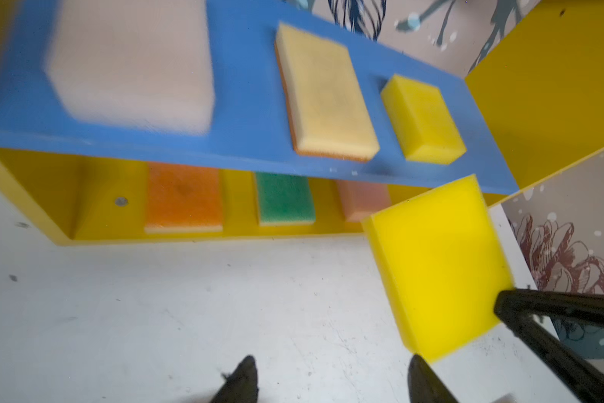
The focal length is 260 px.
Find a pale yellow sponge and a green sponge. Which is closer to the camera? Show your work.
Pale yellow sponge: pixel (433, 238), depth ≈ 15.1 cm
Green sponge: pixel (285, 201), depth ≈ 31.0 cm
Comparison: 15.1 < 31.0
Closer: pale yellow sponge
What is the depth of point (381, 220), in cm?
14.8
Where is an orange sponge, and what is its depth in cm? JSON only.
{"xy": [185, 198], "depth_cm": 25.8}
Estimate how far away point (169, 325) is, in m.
0.238
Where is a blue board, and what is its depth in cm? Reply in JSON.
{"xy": [25, 120], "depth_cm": 12.8}
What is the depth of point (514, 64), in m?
0.364
